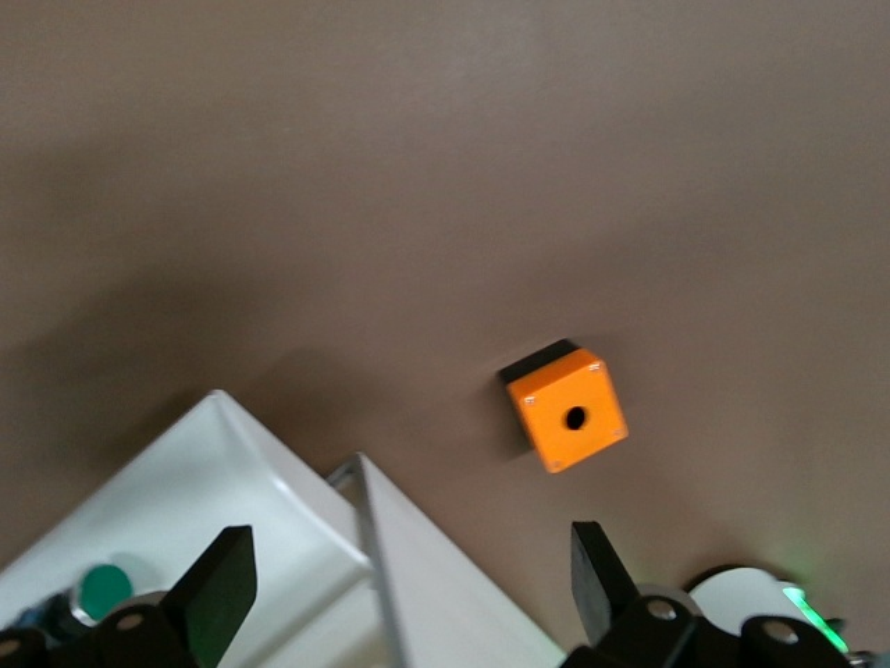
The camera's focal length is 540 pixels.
[request] I'm curious how wide the orange box is.
[reply] For the orange box, the width is 7.8 cm.
[request] Need depth of the orange box from the camera.
[reply] In camera coordinates, the orange box has a depth of 42.6 cm.
